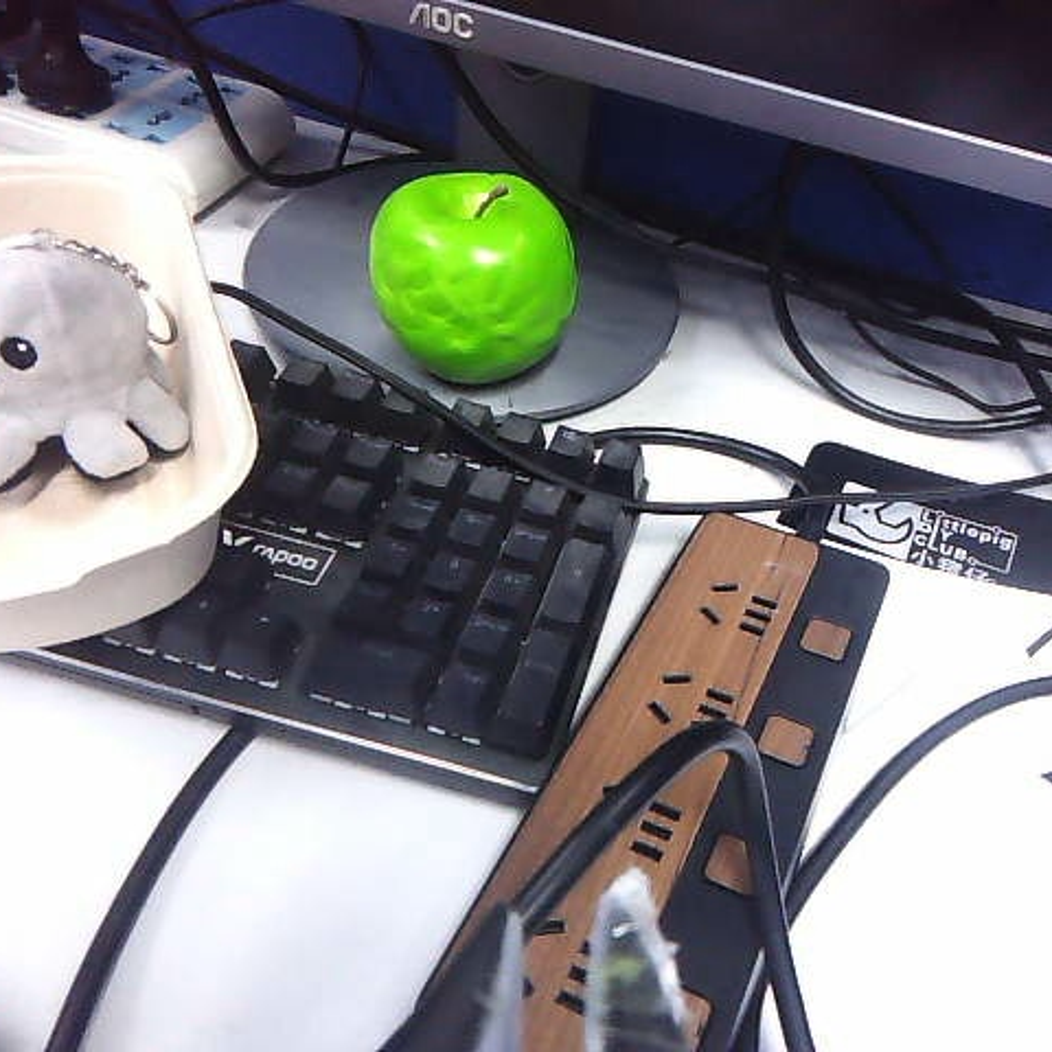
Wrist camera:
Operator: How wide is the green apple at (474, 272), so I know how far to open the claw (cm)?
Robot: roughly 7.9 cm
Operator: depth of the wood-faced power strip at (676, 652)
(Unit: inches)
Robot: roughly 12.3 in
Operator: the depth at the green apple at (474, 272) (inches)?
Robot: roughly 14.3 in
